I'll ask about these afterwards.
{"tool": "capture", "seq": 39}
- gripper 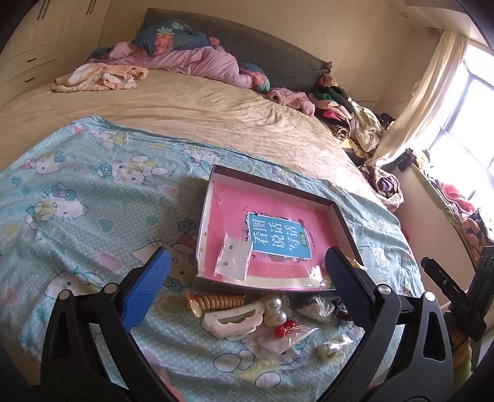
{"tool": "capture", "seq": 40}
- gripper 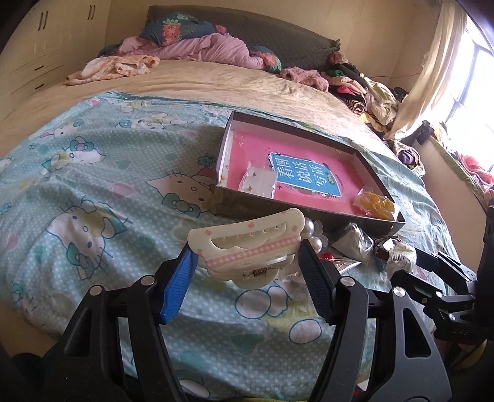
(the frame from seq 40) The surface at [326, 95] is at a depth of 114.4 cm.
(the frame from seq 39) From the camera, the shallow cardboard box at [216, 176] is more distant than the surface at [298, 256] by 5.5 cm.
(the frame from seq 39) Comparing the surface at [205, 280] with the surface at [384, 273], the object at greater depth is the surface at [384, 273].
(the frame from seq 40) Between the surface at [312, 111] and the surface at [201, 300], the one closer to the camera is the surface at [201, 300].
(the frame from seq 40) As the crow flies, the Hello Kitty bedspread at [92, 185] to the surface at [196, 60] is 136.9 cm.
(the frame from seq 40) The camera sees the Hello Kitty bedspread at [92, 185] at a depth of 16.9 cm.
